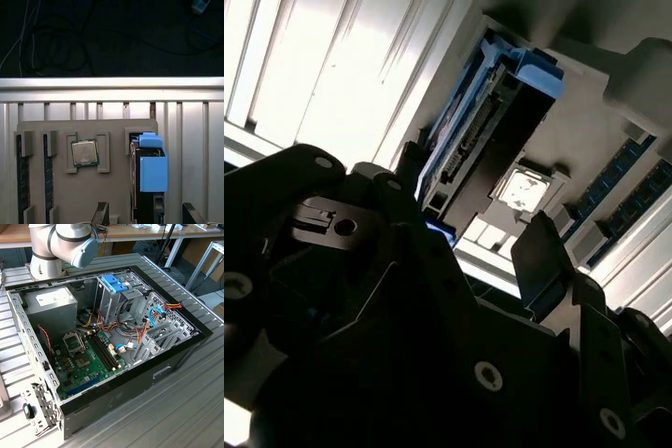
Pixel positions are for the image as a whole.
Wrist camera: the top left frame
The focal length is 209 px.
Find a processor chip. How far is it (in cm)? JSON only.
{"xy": [85, 153], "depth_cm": 29.3}
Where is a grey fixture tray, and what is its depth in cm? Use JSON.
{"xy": [118, 131], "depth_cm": 30.5}
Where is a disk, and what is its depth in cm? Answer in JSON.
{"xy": [153, 172], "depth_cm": 15.4}
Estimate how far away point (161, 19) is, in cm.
111.9
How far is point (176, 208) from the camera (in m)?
0.316
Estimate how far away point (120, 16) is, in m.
1.119
